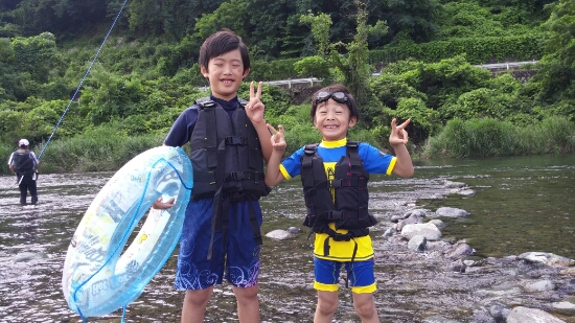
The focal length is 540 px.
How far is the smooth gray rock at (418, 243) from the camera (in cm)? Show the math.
Endpoints: (407, 242), (426, 242)
Physical span ≈ 22.0 cm
Span in the image = 426 − 407 = 19 px
Distance = focal length × physical span ÷ span in the image = 540 × 22.0 ÷ 19 = 625.3 cm
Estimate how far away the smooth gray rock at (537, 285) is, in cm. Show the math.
Endpoints: (524, 287), (553, 284)
Physical span ≈ 24.5 cm
Span in the image = √((553 − 524)² + (287 − 284)²) = 29 px
Distance = focal length × physical span ÷ span in the image = 540 × 24.5 ÷ 29 = 456.2 cm
